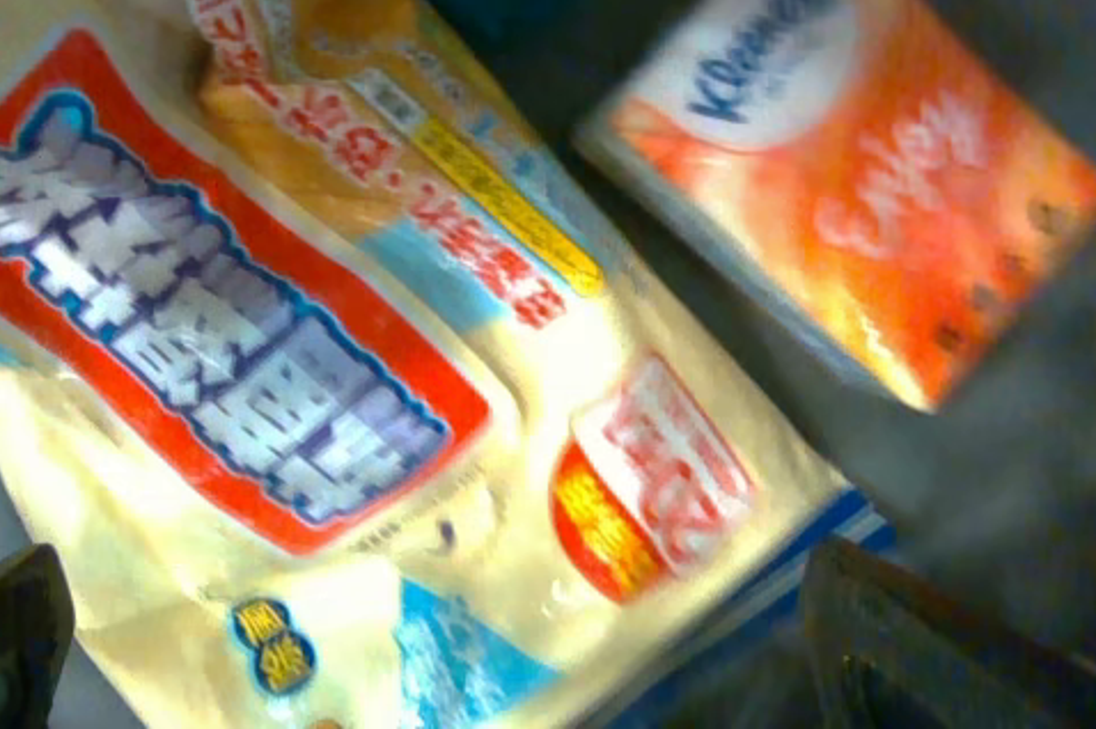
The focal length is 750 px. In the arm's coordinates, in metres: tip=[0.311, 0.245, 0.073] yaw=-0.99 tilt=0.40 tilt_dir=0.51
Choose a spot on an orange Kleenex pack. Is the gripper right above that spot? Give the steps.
Orange Kleenex pack: at (851, 179)
Where the gripper would land: (426, 474)
Gap right in the image ~ 0.065 m
Gap up in the image ~ 0.055 m
Image right, in the arm's axes = (cos(yaw), sin(yaw)) = (cos(-0.99), sin(-0.99)) = (0.549, -0.836)
Image up, in the arm's axes = (-sin(yaw), cos(yaw)) = (0.836, 0.549)
Move = gap right * image right + gap up * image up = 0.065 * (0.549, -0.836) + 0.055 * (0.836, 0.549) = (0.082, -0.024) m
Goal = tip + move = (0.311, 0.245) + (0.082, -0.024) = (0.393, 0.221) m
Distance to move = sqrt(0.082**2 + (-0.024)**2) = 0.085 m
Lined up (within 0.02 m)? 0.085 >= 0.02, so no
